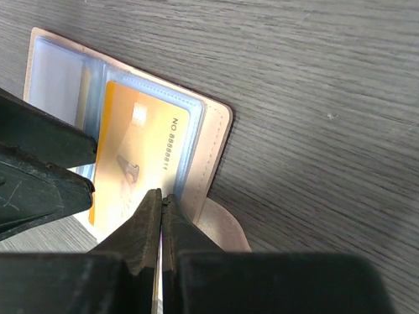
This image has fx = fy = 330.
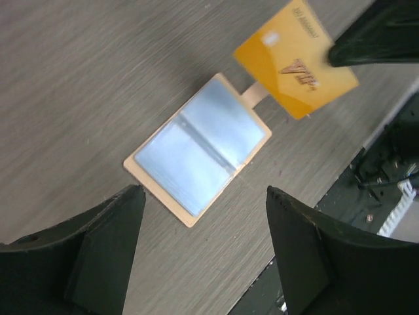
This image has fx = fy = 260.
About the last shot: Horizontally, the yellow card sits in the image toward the right.
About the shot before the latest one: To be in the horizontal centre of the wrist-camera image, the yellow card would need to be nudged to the right.
